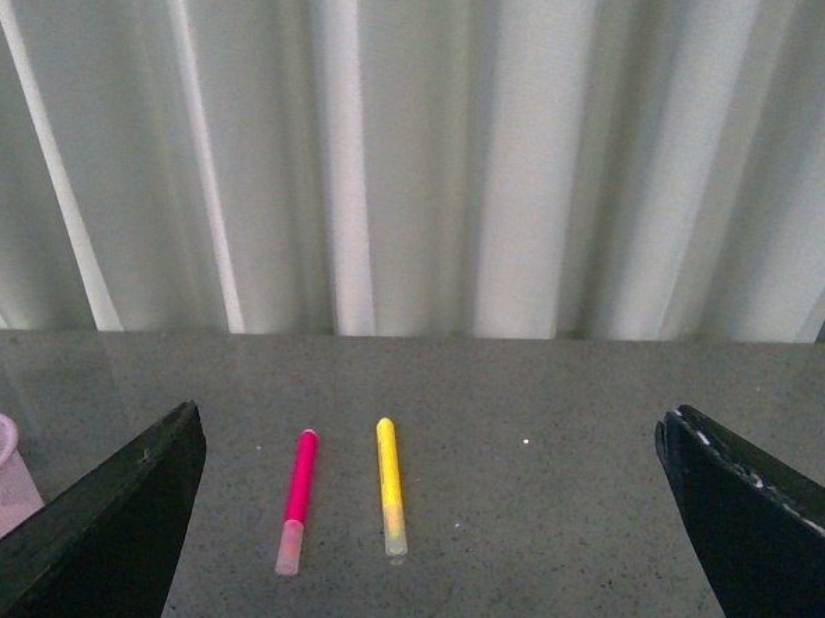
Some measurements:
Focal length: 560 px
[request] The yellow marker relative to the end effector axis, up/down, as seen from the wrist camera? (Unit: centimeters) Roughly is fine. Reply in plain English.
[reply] A correction of 28 cm down.
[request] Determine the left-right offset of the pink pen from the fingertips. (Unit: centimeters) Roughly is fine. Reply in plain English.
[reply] 7 cm to the left, approximately.
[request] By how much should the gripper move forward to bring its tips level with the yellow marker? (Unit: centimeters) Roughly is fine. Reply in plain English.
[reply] Roughly 23 cm.
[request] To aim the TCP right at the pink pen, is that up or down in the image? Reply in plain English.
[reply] Go down.
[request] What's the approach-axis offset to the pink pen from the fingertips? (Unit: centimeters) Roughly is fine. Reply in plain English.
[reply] Approx. 21 cm.
